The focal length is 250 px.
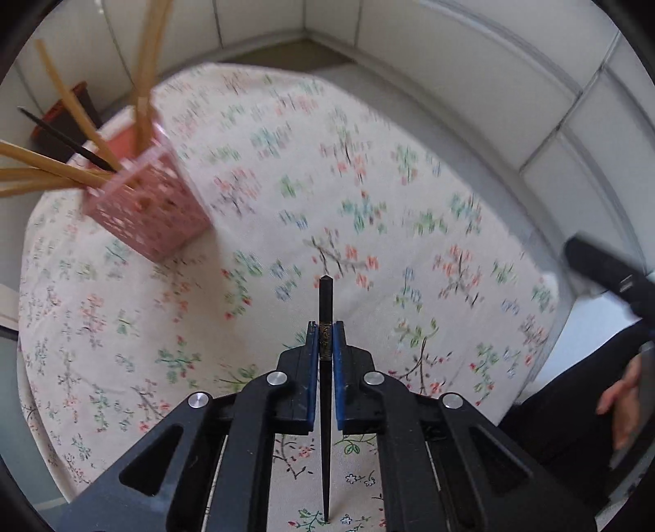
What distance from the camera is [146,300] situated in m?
0.181

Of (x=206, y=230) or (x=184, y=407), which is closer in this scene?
(x=184, y=407)

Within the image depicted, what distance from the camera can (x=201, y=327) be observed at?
17.9cm

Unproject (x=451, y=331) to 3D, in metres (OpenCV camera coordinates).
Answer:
(0.104, 0.053, 0.190)

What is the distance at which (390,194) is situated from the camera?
0.232m

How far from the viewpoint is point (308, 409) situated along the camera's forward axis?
6.8cm

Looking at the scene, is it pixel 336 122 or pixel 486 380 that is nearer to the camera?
pixel 486 380

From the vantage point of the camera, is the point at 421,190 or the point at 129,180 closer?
the point at 129,180

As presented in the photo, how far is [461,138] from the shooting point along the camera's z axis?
66.4cm

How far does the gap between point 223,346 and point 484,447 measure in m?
0.179

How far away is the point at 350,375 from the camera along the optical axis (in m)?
0.082

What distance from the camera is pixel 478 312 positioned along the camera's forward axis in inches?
7.76

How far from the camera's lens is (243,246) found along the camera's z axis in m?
0.204

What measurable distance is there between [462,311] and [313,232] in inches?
5.80

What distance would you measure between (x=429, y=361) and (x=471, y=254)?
111 mm

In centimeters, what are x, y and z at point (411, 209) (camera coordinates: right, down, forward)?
(8.0, -5.6, 22.8)

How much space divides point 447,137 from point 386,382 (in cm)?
81.7

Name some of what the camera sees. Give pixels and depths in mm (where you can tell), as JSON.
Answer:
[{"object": "black chopstick", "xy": [326, 303]}, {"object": "floral tablecloth", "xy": [368, 228], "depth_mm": 217}, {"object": "pink lattice holder", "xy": [151, 204], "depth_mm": 148}]
